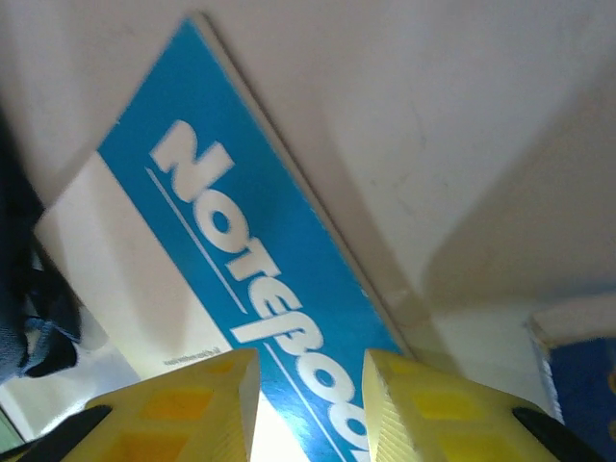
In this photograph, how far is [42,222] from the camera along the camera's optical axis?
0.161m

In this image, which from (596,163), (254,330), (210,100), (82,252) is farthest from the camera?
(82,252)

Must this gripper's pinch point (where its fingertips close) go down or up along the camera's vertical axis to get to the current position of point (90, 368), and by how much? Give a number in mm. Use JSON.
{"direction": "down", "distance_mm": 44}

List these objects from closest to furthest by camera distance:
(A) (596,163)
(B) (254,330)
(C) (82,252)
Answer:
(A) (596,163), (B) (254,330), (C) (82,252)

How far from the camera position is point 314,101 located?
74mm

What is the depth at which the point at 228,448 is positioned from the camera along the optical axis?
64mm

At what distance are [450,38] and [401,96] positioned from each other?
1.2 cm

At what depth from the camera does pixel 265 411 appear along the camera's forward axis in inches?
5.34

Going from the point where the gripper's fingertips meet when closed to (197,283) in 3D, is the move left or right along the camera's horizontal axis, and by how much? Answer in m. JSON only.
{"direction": "left", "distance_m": 0.036}

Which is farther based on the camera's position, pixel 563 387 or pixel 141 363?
pixel 141 363

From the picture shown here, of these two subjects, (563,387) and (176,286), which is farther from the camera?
(176,286)

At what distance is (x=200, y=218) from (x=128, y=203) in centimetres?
3.2

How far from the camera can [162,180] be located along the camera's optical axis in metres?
0.108

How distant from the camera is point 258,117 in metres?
0.083

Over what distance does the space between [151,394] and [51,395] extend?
29.0cm

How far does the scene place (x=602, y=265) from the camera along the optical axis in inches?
2.43

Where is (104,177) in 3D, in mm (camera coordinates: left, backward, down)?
(66, -122, -17)

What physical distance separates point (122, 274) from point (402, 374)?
11.4 centimetres

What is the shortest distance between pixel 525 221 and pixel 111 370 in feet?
0.683

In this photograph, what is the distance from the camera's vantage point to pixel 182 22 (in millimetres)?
81

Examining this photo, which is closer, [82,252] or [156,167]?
[156,167]

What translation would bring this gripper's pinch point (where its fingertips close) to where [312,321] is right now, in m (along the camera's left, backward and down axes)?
(0.000, -0.008, -0.009)

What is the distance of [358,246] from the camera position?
8.5cm

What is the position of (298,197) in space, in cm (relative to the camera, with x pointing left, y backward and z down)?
(0.2, -8.6, -0.8)

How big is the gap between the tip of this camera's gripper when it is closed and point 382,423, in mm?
26

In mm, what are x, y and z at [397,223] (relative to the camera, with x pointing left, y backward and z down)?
(-19, -77, -1)

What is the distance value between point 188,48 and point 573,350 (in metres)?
0.099
